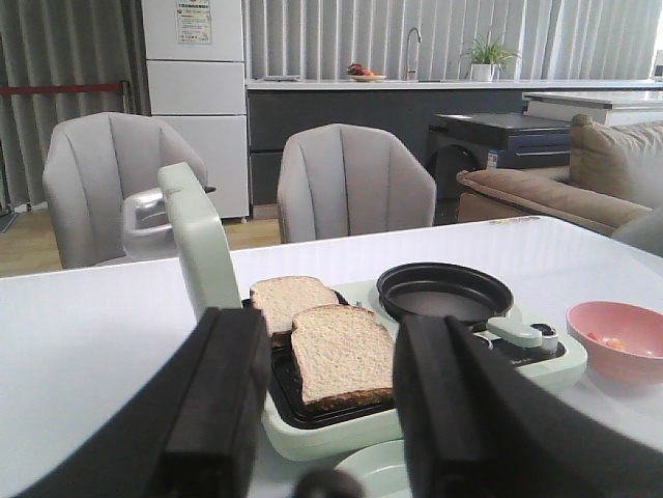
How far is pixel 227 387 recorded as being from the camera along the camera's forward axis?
0.084 m

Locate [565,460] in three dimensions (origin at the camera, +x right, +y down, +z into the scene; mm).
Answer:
(28, 28, 62)

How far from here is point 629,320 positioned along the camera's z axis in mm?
643

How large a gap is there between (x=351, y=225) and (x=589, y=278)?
780 mm

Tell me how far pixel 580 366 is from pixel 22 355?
0.636 meters

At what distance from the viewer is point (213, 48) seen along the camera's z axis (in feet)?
10.128

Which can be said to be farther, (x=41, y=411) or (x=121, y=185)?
(x=121, y=185)

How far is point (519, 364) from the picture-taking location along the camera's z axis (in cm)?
51.3

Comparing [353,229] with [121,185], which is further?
[121,185]

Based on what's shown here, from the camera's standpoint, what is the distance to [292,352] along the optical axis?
499 mm

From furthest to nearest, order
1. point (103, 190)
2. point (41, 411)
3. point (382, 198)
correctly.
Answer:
point (103, 190)
point (382, 198)
point (41, 411)

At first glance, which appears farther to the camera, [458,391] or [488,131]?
[488,131]

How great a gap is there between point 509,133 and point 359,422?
2.089 m

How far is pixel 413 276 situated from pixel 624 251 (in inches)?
21.33

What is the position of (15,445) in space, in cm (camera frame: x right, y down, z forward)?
(-29.7, 20.5, 47.7)

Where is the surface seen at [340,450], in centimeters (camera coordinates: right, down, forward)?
(0.7, 19.3, 43.9)

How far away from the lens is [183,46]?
9.995 feet

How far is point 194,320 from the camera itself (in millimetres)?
706

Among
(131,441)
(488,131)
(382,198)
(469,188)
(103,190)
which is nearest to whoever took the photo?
(131,441)

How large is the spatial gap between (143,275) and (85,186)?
89.2 centimetres

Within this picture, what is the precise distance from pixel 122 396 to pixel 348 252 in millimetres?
501

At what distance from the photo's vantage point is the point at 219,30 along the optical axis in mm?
3067

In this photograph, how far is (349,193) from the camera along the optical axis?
153.6cm
